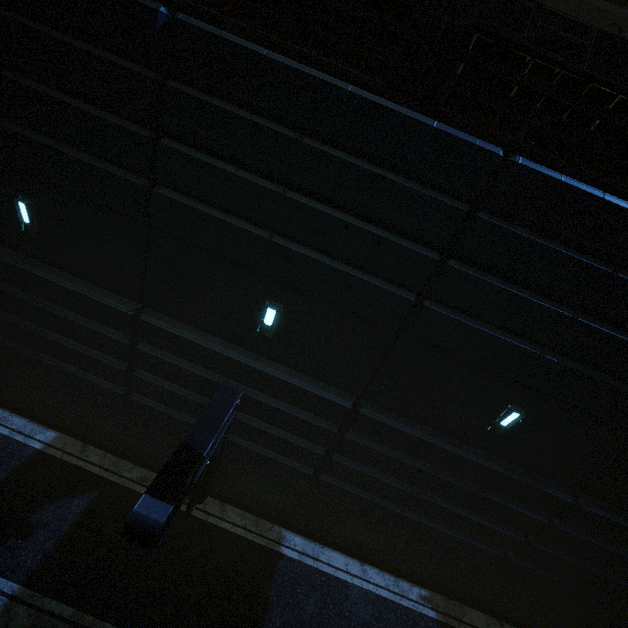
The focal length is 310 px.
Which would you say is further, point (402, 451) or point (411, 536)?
point (411, 536)

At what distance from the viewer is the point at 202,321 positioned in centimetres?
777

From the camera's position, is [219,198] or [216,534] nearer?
[219,198]

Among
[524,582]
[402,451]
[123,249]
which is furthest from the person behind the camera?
[524,582]

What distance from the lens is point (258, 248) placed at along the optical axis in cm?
649

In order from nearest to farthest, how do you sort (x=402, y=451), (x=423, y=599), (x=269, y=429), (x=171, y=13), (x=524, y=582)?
(x=171, y=13) → (x=402, y=451) → (x=269, y=429) → (x=524, y=582) → (x=423, y=599)

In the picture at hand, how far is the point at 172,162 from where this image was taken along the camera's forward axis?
19.9 feet

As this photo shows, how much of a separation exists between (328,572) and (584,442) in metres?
8.19

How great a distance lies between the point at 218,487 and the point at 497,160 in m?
11.6

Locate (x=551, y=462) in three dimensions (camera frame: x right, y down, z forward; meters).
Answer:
(5.80, 3.62, 7.66)

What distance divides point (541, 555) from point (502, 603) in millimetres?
3206

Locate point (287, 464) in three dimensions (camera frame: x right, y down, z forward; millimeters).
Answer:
(-780, 4355, 9078)

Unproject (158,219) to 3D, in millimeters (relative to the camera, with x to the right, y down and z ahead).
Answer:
(-3280, -1997, 6621)

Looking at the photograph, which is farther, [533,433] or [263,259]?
[533,433]

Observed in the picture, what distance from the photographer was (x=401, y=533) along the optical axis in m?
9.77

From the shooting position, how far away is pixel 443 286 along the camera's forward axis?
613 centimetres

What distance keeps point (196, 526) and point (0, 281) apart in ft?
28.8

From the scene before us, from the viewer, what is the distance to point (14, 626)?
687cm

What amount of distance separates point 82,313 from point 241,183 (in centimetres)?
559

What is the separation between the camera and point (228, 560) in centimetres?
921

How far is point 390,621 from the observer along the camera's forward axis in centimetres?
937

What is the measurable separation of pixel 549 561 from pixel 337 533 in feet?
19.9

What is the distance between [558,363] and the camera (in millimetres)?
6363
